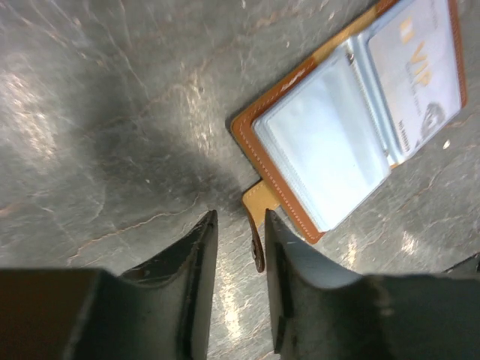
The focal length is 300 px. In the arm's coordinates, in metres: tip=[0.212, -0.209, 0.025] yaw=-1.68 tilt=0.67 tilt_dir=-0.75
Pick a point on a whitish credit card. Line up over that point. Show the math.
Whitish credit card: pixel (412, 50)
Going straight down, the gripper lands at: (227, 206)
Offset right in the image ≈ 0.111 m
Offset up in the image ≈ 0.083 m
Image right, in the arm's axes = (cos(yaw), sin(yaw)) = (cos(-1.68), sin(-1.68)) = (-0.109, -0.994)
Image up, in the arm's axes = (-sin(yaw), cos(yaw)) = (0.994, -0.109)
Move = offset right × image right + offset up × image up = 0.111 × (-0.109, -0.994) + 0.083 × (0.994, -0.109) = (0.070, -0.119) m
Target = tip + move = (0.212, -0.209) + (0.070, -0.119) = (0.282, -0.328) m
Distance to move = √(0.070² + (-0.119)²) = 0.138 m
Already lined up (within 0.02 m)? 0.138 ≥ 0.02, so no
